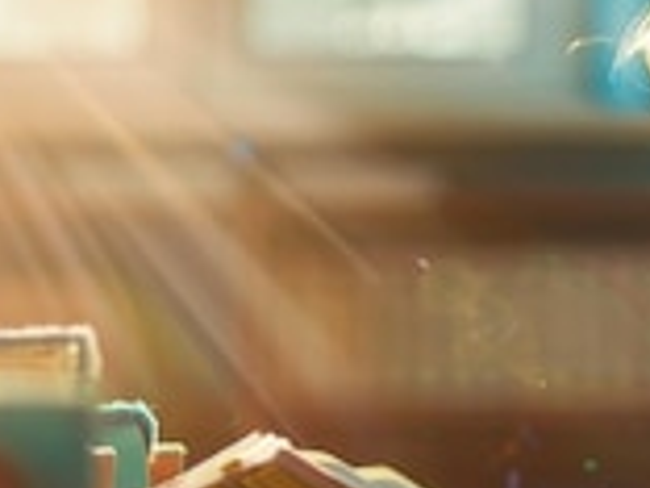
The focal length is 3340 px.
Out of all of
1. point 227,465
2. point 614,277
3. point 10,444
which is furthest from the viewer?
point 614,277

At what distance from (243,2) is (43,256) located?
1.69ft

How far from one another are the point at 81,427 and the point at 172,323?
378 cm

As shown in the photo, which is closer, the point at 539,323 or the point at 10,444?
the point at 10,444

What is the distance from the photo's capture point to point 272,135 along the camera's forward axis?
189 inches

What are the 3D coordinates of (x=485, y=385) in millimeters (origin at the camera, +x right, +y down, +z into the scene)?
(217, 192, 4520)

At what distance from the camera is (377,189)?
4.67 meters

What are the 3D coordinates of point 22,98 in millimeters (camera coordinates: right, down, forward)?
(-442, -214, 4945)

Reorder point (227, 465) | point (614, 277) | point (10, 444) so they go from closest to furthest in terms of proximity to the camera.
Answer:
point (10, 444)
point (227, 465)
point (614, 277)

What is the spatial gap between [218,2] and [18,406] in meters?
4.10

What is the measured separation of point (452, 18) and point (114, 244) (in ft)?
2.07

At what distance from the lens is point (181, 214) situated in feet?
15.3

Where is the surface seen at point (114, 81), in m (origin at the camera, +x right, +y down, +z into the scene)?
(-0.31, -0.24, 4.96)

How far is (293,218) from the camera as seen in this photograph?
4.62 m

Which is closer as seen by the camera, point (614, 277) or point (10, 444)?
point (10, 444)

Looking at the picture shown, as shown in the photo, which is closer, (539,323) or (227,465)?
(227,465)

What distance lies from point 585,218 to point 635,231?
8cm

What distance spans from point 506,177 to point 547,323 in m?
0.34

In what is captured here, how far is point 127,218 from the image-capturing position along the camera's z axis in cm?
471

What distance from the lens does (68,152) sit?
4.86 meters

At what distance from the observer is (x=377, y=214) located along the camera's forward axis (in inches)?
182

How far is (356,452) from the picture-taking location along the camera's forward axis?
4582 millimetres

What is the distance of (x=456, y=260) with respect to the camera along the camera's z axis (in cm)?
456
